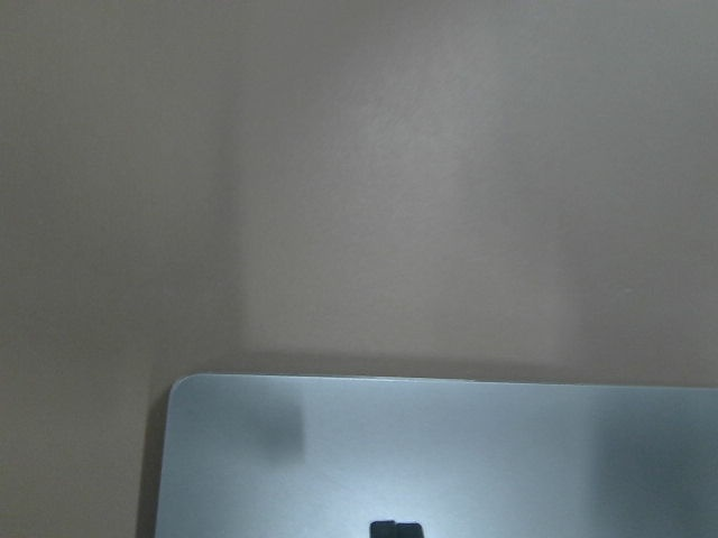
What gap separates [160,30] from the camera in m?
0.192

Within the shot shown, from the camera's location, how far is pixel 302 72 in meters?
0.207

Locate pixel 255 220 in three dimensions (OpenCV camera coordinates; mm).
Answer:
(-39, -19, 195)

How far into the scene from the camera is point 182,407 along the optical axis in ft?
0.575

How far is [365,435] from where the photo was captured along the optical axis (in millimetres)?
192

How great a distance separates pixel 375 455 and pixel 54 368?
0.374ft

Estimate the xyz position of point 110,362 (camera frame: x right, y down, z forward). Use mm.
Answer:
(-84, 31, 176)

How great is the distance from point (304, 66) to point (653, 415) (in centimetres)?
21.2

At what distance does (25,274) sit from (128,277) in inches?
1.24

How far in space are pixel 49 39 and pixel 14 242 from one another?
7.2cm

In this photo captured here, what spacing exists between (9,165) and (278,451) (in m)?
0.132

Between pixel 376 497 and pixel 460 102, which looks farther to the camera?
pixel 460 102

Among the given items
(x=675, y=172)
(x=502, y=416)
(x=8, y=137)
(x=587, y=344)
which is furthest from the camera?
(x=675, y=172)

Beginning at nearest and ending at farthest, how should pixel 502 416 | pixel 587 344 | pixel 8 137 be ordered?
pixel 8 137 < pixel 502 416 < pixel 587 344

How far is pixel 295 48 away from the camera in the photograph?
0.678 feet

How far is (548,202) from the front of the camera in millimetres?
236

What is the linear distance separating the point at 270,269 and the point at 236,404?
0.050 metres

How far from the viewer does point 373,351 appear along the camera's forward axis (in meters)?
0.204

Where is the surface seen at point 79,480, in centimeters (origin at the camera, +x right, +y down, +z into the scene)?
(-9.2, 6.8, 17.0)

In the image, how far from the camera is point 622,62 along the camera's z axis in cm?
25.7

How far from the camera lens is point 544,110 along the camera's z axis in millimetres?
240

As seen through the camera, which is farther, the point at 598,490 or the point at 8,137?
the point at 598,490
